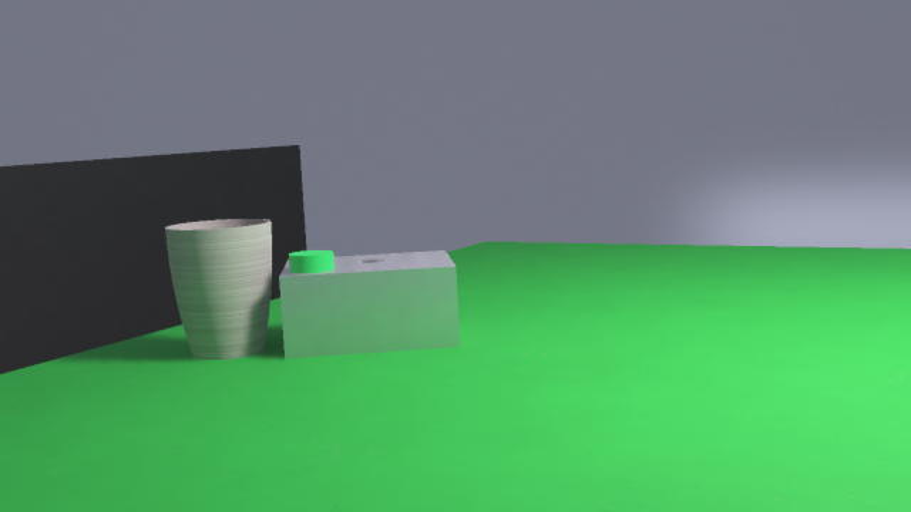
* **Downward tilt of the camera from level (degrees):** 8 degrees
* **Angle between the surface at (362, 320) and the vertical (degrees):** 0 degrees
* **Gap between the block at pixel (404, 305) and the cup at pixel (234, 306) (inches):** 0.3 inches
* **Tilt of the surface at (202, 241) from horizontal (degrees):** 89 degrees
